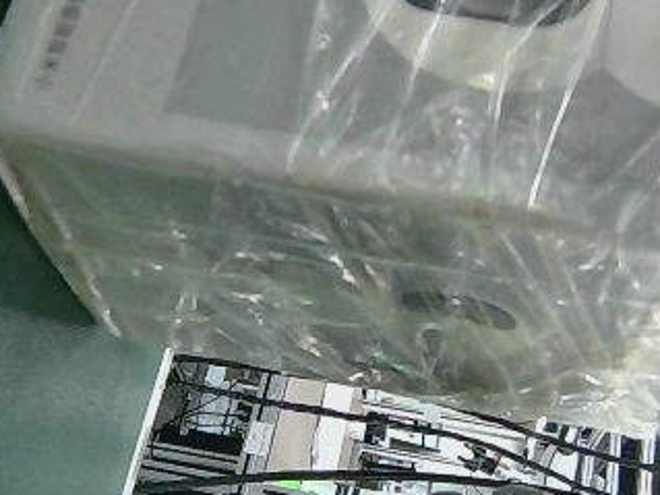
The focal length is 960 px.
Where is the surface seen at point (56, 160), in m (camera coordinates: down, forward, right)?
(-0.013, 0.153, -0.042)

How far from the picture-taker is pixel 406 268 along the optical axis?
16.4 cm

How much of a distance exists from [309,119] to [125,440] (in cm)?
14.5

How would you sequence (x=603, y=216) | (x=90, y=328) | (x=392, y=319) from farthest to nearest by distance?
(x=90, y=328), (x=392, y=319), (x=603, y=216)

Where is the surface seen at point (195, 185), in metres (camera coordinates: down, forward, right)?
(-0.009, 0.152, -0.021)

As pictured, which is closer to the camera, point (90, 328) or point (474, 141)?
point (474, 141)

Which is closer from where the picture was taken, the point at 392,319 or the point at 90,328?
the point at 392,319

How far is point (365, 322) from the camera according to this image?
19.0cm

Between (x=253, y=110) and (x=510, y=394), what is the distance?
10.0 centimetres

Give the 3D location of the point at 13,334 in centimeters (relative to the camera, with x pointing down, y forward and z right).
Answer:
(1.7, 18.6, -6.1)

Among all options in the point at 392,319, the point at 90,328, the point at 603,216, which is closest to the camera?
the point at 603,216

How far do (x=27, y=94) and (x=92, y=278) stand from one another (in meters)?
0.052

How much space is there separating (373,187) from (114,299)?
0.260ft

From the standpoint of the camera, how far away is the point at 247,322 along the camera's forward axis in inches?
7.91

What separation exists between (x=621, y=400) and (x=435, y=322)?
5.0 centimetres

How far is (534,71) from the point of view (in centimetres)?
15.2

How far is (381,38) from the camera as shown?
0.512 feet

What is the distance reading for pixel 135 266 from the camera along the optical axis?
0.607 ft

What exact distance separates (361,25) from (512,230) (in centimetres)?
4.2

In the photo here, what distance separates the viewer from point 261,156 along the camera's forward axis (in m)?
0.147

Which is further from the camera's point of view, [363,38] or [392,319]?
[392,319]

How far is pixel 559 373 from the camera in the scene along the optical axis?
197 millimetres

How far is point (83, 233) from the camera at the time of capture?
17.5cm
